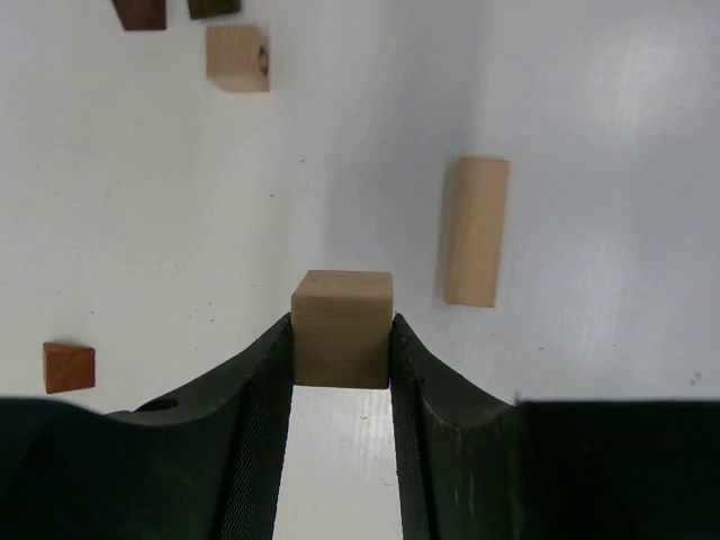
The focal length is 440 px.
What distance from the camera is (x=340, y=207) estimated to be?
11.32 inches

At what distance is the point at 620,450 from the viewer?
0.105 ft

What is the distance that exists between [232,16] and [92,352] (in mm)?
249

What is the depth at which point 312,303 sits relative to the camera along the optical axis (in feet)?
0.42

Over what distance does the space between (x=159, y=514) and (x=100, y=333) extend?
0.30 m

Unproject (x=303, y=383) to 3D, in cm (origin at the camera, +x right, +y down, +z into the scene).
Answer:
(-1.7, 3.3, 13.5)

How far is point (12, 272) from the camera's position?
0.31 meters

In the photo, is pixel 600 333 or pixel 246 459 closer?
pixel 246 459

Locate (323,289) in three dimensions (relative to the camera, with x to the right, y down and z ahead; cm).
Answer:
(-1.1, 0.5, 13.3)

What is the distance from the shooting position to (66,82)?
0.30 m

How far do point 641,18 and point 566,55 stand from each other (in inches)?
1.83

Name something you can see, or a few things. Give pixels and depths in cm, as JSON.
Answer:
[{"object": "pale beige cube", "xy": [343, 326], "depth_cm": 12.9}, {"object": "small orange-tan block", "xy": [68, 367], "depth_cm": 30.6}]

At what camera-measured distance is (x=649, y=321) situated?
0.907 ft

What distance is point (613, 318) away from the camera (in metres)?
0.28

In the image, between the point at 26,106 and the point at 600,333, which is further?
the point at 26,106

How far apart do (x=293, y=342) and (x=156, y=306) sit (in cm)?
21.3

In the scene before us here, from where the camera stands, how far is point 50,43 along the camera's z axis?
11.59 inches

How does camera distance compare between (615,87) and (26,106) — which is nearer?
(615,87)
